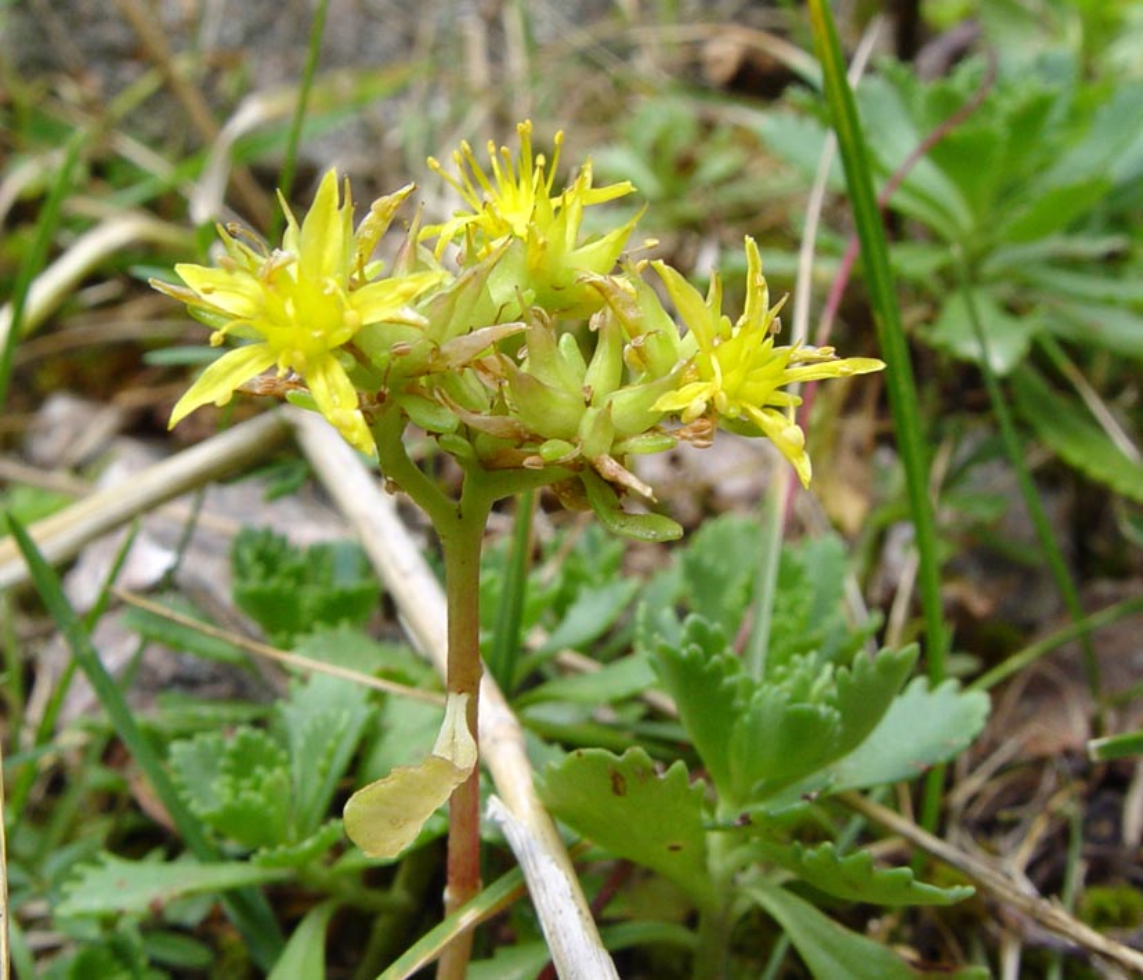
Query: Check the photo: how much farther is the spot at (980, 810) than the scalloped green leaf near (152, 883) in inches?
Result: 0.9 inches
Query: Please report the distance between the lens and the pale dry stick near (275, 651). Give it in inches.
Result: 5.3 inches
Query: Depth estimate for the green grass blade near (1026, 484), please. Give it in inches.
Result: 5.6 inches
